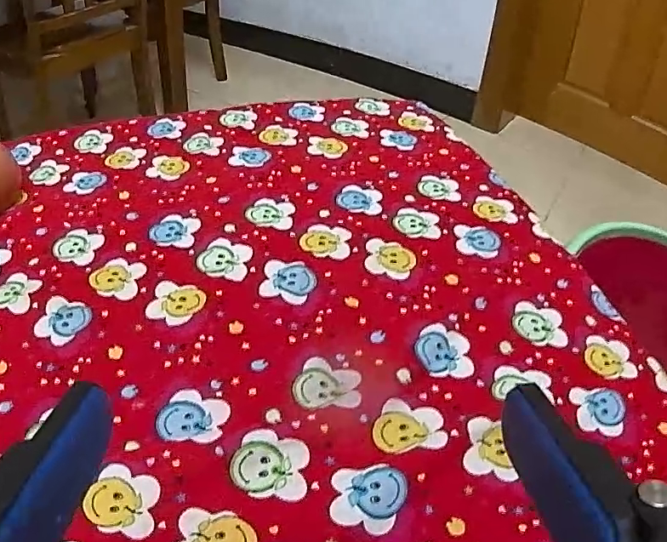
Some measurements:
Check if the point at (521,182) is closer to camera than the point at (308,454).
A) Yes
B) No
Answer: B
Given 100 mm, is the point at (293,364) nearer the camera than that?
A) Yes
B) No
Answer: B
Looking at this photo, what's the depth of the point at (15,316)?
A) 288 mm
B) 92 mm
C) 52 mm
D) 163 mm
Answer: A
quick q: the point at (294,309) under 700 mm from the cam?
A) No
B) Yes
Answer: B
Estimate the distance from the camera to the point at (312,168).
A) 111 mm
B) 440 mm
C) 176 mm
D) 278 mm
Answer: B
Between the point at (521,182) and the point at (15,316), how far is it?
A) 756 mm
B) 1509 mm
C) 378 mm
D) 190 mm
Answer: B
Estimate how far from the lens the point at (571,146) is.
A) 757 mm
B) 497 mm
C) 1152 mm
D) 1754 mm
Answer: D
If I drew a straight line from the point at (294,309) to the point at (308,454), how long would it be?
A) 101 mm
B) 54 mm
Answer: A
